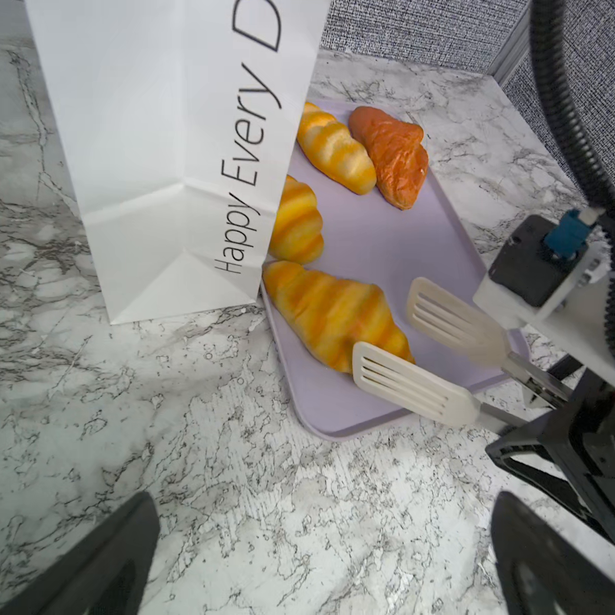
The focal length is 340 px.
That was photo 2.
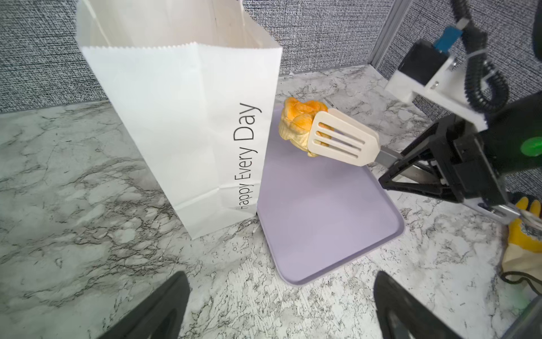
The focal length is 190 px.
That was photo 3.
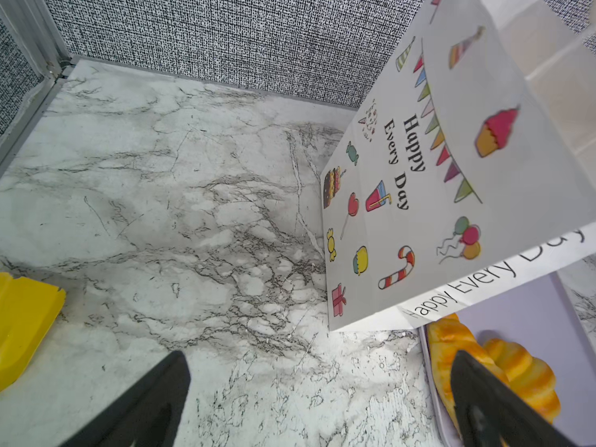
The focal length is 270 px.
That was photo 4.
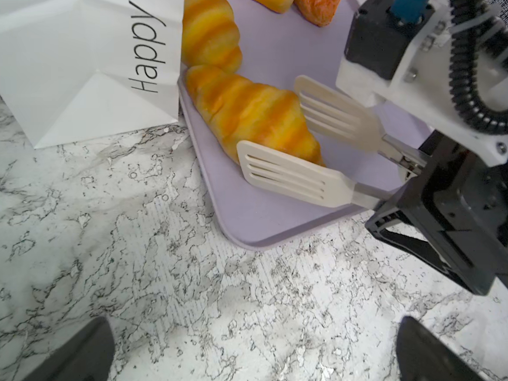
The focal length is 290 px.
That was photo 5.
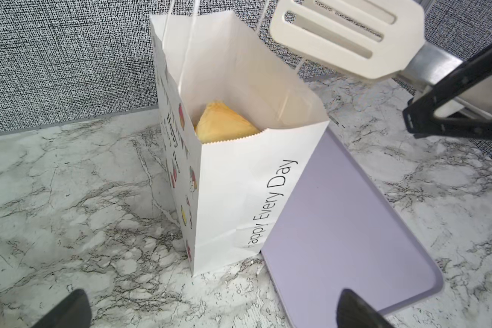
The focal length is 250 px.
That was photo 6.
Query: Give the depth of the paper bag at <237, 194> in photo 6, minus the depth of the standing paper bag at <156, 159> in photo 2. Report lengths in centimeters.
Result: 9.6 centimetres
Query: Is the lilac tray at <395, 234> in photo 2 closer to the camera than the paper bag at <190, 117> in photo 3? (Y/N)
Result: N
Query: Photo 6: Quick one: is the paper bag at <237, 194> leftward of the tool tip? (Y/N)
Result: N
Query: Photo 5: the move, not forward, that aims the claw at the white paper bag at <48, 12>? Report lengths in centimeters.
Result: Left 9.8 centimetres, up 8.7 centimetres
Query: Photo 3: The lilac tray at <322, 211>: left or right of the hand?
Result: Right
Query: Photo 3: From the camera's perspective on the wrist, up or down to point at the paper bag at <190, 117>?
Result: Up
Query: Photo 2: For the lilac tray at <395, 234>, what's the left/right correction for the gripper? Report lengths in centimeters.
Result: Right 8.8 centimetres
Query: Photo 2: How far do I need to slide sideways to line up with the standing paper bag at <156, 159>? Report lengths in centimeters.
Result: Left 7.5 centimetres
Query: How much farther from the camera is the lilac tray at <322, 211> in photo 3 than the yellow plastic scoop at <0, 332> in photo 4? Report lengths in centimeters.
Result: 13.0 centimetres
